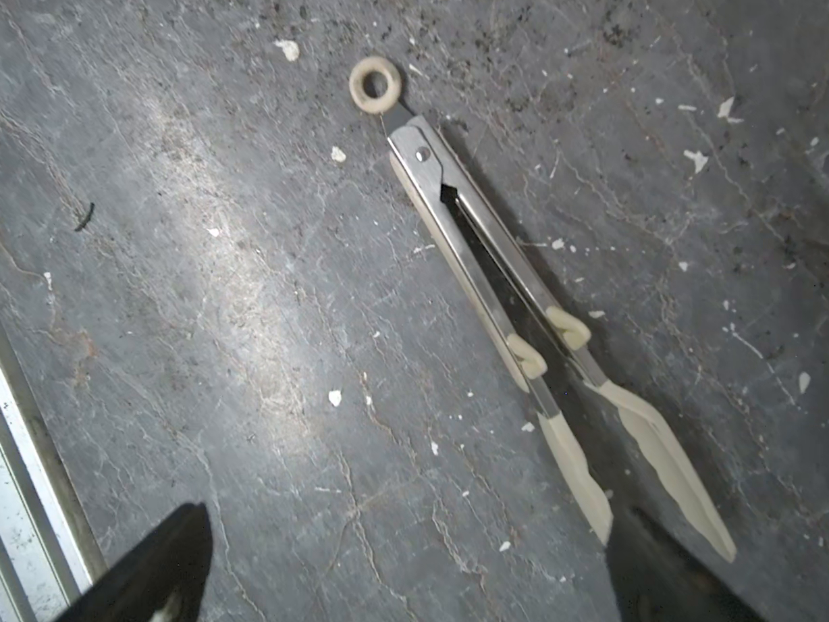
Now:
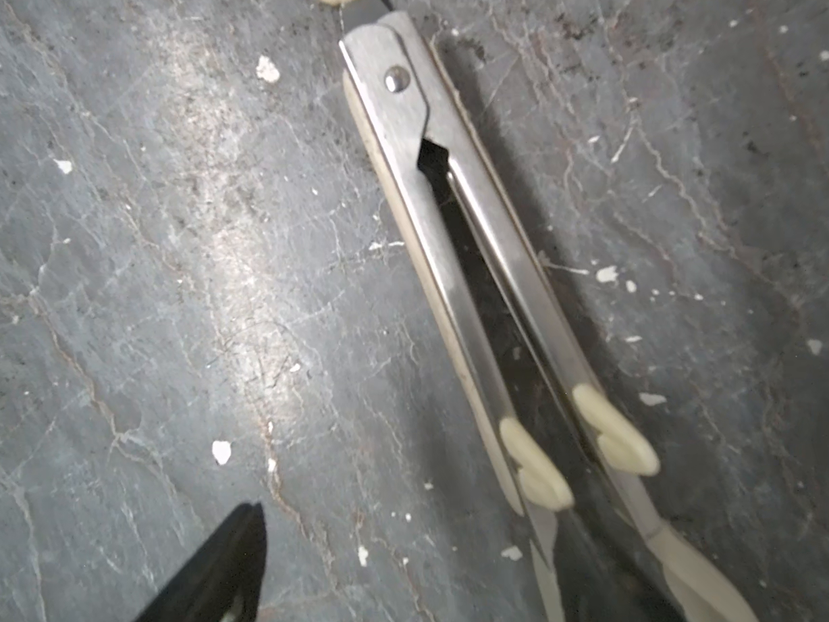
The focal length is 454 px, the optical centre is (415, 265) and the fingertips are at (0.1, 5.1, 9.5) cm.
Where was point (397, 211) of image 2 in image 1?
[432, 226]
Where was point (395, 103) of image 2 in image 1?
[423, 167]
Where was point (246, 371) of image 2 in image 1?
[345, 342]
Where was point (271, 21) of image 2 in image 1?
[336, 125]
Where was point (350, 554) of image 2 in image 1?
[426, 448]
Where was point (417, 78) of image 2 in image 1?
[434, 151]
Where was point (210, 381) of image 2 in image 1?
[323, 353]
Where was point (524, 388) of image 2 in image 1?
[520, 321]
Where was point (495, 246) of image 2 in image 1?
[490, 238]
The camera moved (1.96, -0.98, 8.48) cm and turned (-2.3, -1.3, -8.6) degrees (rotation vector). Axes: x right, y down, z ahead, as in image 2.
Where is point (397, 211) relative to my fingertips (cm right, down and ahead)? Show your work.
In image 1: (432, 226)
Lens distortion: small
Without the rotation = (432, 226) rotated by (2.3, 1.3, 8.6) degrees = (449, 211)
Parallax in x = 449 - 397 = 52 px
Pixels from centre = 449 - 415 = 34 px
Depth = (focal length · move right - pixels from centre · move ahead) / parallax = (454 · 1.96 - 34 · 8.48) / 52 = (889.84 - 288.32) / 52 = 601.52 / 52 = 11.6 cm
Right of the camera = (x - centre x) · depth / focal length = (397 - 415) · 11.6 / 454 = -0.5 cm
Down from the camera = (y - centre y) · depth / focal length = (211 - 265) · 11.6 / 454 = -1.4 cm
Offset = (right, down, depth) - fingertips = (-0.5, -1.4, 11.6) - (0.1, 5.1, 9.5) = (-0.6, -6.5, 2.1) cm
Between the fingers? no
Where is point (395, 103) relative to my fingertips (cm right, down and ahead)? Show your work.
In image 1: (423, 167)
Lens distortion: small
Without the rotation = (423, 167) rotated by (2.3, 1.3, 8.6) degrees = (449, 151)
Parallax in x = 449 - 395 = 54 px
Pixels from centre = 449 - 415 = 34 px
Depth = (focal length · move right - pixels from centre · move ahead) / parallax = (454 · 1.96 - 34 · 8.48) / 54 = (889.84 - 288.32) / 54 = 601.52 / 54 = 11.1 cm
Right of the camera ≈ -0.5 cm
Down from the camera ≈ -3.7 cm
Offset = (right, down, depth) - fingertips = (-0.5, -3.7, 11.1) - (0.1, 5.1, 9.5) = (-0.6, -8.8, 1.6) cm
Between the fingers? no
